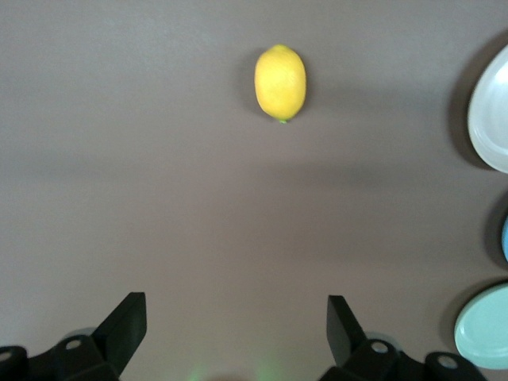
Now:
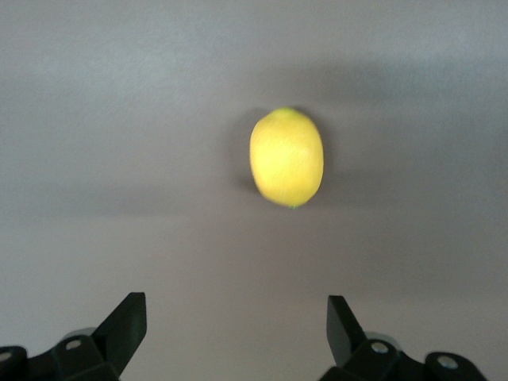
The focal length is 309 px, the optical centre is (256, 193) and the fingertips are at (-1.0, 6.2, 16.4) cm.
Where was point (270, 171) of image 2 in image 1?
[269, 89]
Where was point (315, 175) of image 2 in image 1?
[300, 94]
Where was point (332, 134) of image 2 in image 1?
[313, 65]
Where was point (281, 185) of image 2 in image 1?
[276, 102]
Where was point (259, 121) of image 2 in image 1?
[262, 54]
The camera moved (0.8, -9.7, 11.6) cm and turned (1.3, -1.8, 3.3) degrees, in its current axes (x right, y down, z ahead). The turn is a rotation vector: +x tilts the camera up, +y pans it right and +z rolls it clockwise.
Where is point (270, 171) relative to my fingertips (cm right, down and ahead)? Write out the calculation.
In image 1: (269, 89)
Lens distortion: small
Corrected for the turn = (269, 89) rotated by (-1.3, 1.8, -3.3) degrees = (273, 96)
Disparity in y = 96 - 171 = -75 px
Pixels from centre = 96 - 193 = -97 px
Depth = (focal length × move down - pixels from centre × move ahead) / disparity = (309 × (-9.7) - (-97) × 11.6) / (-75) = (-2997.3 - (-1125.2)) / (-75) = -1872.1 / (-75) = 25.0 cm
Right of the camera = (x - centre x) × depth / focal length = (270 - 256) × 25.0 / 309 = 1.1 cm
Down from the camera = (y - centre y) × depth / focal length = (171 - 193) × 25.0 / 309 = -1.8 cm
From the fingertips = (right, down, depth) - fingertips = (1.1, -1.8, 25.0) - (-1.0, 6.2, 16.4) = (2.1, -8.0, 8.6) cm
Would the fingertips close on that exact spot? no
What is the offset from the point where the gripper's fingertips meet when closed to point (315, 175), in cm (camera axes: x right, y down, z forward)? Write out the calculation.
In image 1: (300, 94)
Lens distortion: small
Corrected for the turn = (300, 94) rotated by (-1.3, 1.8, -3.3) degrees = (304, 99)
Disparity in y = 99 - 175 = -76 px
Pixels from centre = 99 - 193 = -94 px
Depth = (focal length × move down - pixels from centre × move ahead) / disparity = (309 × (-9.7) - (-94) × 11.6) / (-76) = (-2997.3 - (-1090.4)) / (-76) = -1906.9 / (-76) = 25.1 cm
Right of the camera = (x - centre x) × depth / focal length = (315 - 256) × 25.1 / 309 = 4.8 cm
Down from the camera = (y - centre y) × depth / focal length = (175 - 193) × 25.1 / 309 = -1.5 cm
From the fingertips = (right, down, depth) - fingertips = (4.8, -1.5, 25.1) - (-1.0, 6.2, 16.4) = (5.8, -7.7, 8.7) cm
Would the fingertips close on that exact spot? no
